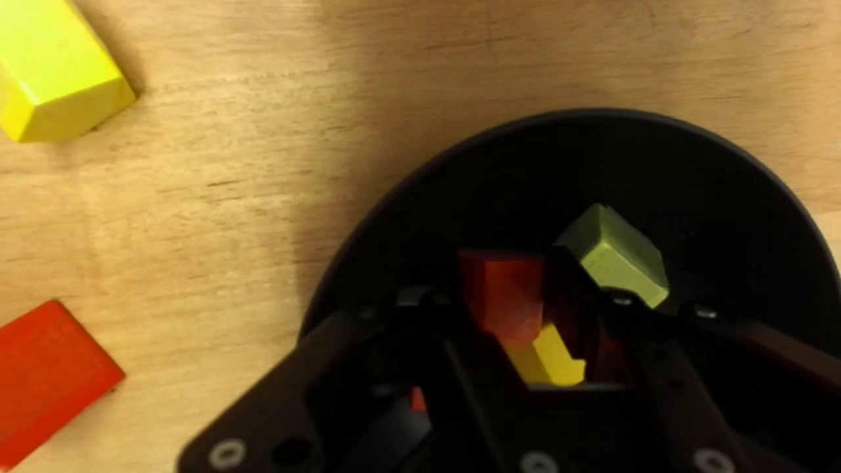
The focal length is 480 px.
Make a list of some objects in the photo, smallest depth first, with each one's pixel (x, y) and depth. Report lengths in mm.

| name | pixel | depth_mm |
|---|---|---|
| yellow block | [58, 81] | 142 |
| green block | [613, 253] | 159 |
| black bowl | [727, 231] | 165 |

